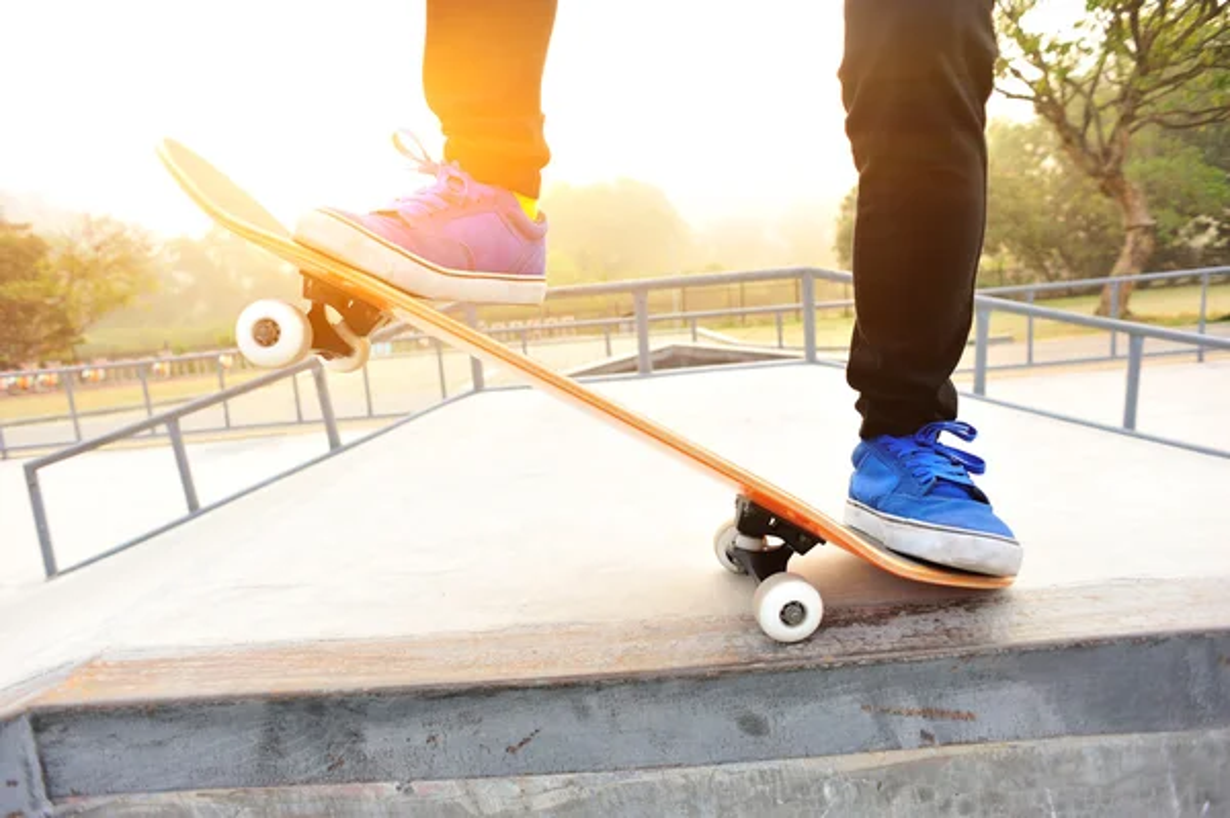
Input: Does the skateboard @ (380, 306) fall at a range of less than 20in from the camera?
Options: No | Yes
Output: No
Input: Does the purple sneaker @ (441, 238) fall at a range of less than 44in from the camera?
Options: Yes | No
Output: Yes
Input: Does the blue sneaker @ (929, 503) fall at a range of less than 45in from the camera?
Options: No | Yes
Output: Yes
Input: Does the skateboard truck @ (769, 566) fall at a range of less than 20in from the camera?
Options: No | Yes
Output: No
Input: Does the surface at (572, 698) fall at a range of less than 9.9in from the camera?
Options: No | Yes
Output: No
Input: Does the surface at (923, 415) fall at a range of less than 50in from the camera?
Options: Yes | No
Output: Yes
